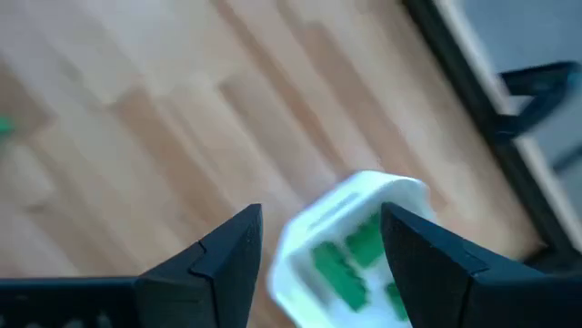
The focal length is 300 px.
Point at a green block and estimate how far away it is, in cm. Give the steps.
Location: (338, 272)
Opposite edges: (318, 246), (363, 305)
Size in pixels = sqrt((363 - 318)^2 + (305 - 246)^2) = 74 px
True size ≈ 7.0 cm
Depth = focal length * true size / size in pixels = 300 * 7.0 / 74 = 28.4 cm
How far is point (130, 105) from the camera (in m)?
0.276
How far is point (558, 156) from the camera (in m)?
0.307
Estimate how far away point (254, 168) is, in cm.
29.5
